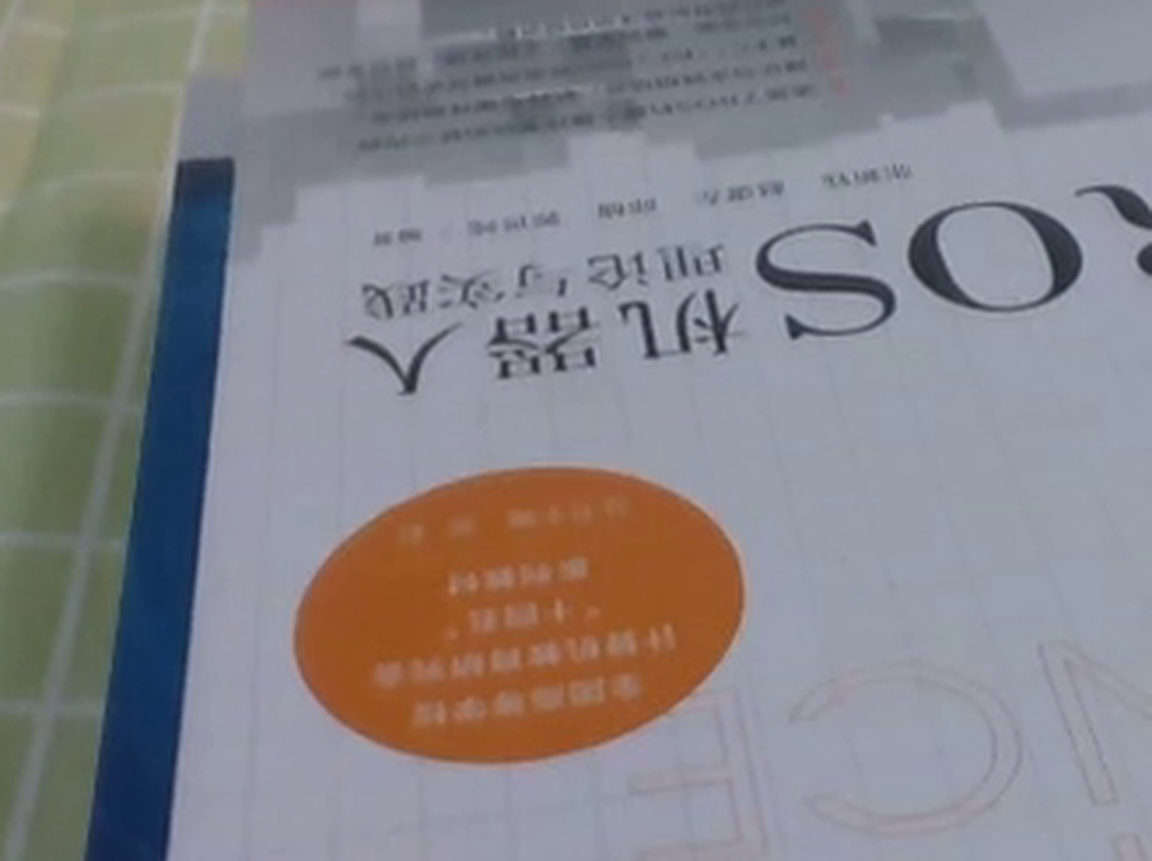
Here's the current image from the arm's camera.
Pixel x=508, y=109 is 2.4 inches above the work surface.
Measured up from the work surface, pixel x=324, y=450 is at 2.4 inches.
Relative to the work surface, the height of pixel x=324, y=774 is 2.3 inches.
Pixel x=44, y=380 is 0.0 inches above the work surface.
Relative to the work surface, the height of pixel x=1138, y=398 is 2.4 inches.
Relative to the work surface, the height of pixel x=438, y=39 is 2.4 inches.
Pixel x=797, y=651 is 2.4 inches above the work surface.
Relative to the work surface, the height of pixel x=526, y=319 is 2.4 inches.
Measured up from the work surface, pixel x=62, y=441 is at 0.0 inches.
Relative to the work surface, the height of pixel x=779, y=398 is 2.4 inches.
